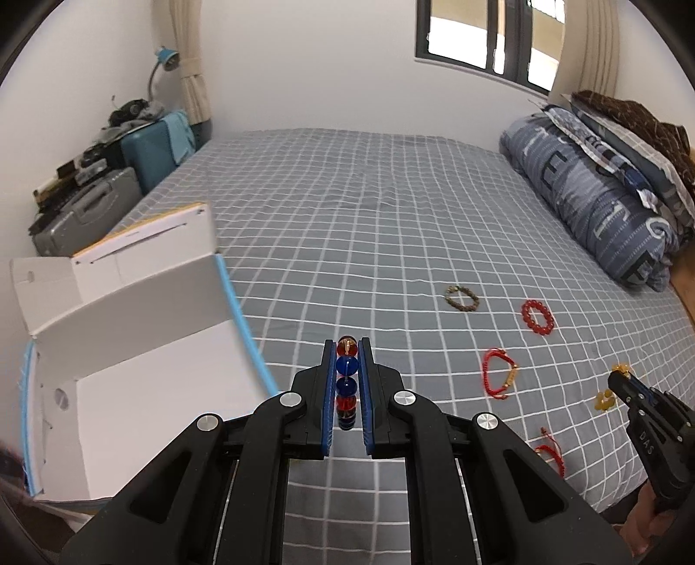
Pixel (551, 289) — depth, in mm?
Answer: Approximately 441 mm.
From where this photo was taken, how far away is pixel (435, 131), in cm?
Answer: Roughly 101.8 cm from the viewpoint.
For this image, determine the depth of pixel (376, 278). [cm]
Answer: I'd estimate 45.3 cm.
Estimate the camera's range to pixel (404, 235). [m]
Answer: That's 0.565 m.
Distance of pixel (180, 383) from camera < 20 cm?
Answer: no
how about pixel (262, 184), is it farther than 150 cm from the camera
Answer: no
